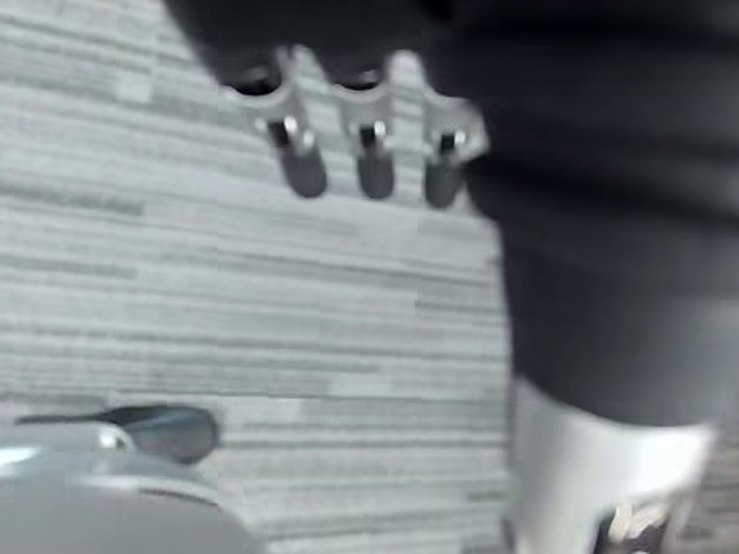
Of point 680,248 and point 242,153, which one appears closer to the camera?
point 680,248

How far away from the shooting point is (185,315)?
1.849ft

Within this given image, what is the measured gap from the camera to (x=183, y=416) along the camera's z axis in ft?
1.809

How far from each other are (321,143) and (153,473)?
1.496 feet

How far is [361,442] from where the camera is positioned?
591mm

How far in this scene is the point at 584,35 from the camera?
0.133ft

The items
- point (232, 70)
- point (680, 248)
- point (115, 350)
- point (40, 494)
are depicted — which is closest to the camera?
point (680, 248)

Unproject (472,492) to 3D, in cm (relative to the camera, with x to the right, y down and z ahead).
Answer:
(13.5, 28.5, 61.3)

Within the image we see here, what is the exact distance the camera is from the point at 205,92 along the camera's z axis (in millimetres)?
591

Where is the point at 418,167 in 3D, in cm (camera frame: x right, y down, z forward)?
(6.6, -14.6, 63.9)

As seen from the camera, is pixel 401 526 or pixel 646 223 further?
pixel 401 526

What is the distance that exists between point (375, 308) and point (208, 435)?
235mm

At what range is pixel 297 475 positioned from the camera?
0.572m

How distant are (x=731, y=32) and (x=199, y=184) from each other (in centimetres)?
59.4

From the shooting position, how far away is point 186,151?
1.904 feet

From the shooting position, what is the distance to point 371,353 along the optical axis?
1.979 ft

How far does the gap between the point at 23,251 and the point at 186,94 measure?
0.776 ft

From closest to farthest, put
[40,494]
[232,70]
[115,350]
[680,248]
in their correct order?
[680,248] → [232,70] → [40,494] → [115,350]

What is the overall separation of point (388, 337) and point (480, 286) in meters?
0.146

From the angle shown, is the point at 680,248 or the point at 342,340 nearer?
the point at 680,248

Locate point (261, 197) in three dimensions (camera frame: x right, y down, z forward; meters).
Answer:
(-0.126, -0.094, 0.593)

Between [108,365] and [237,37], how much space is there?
1.812 ft

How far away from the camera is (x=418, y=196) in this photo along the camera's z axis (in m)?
0.635
